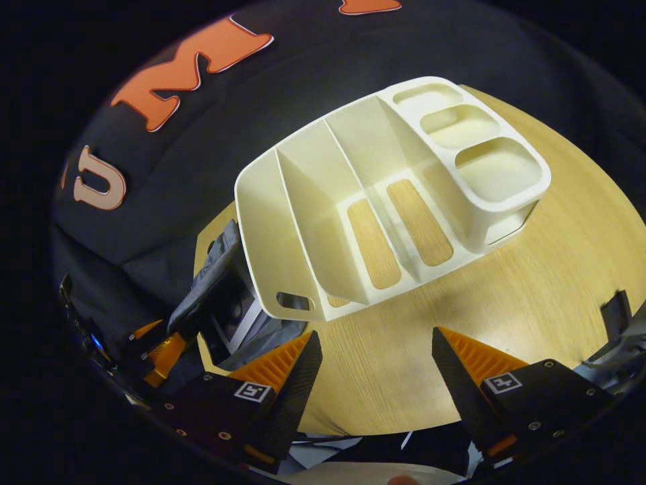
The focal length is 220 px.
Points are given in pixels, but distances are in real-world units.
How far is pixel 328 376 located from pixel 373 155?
40.1cm

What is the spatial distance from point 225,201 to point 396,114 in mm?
620

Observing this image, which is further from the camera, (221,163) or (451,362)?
(221,163)

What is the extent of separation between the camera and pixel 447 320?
0.733 ft

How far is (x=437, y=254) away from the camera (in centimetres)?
26.5

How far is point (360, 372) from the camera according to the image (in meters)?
0.26

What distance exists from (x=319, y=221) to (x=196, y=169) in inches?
18.39

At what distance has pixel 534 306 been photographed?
15.7 cm

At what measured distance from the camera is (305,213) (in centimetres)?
26.7

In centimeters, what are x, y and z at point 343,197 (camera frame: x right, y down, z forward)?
(3.4, -9.1, 37.1)

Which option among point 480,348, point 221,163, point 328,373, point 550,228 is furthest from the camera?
point 221,163

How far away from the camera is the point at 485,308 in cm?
19.9

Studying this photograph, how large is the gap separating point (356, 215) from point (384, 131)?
6.46 inches

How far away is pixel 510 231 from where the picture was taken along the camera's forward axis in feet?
0.63

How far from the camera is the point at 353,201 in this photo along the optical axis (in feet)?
1.23

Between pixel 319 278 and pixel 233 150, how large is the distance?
0.49m

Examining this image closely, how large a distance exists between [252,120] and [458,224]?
50.8 centimetres

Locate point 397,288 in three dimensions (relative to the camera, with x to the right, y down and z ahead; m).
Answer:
(0.102, 0.073, 0.279)

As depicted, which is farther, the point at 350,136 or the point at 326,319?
the point at 326,319

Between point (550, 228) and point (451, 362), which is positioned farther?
point (550, 228)

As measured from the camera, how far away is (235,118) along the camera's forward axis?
0.40m

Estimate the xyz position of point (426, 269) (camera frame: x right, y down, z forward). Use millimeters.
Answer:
(141, 43, 265)

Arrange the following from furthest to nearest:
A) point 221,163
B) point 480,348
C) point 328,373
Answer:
point 221,163
point 328,373
point 480,348
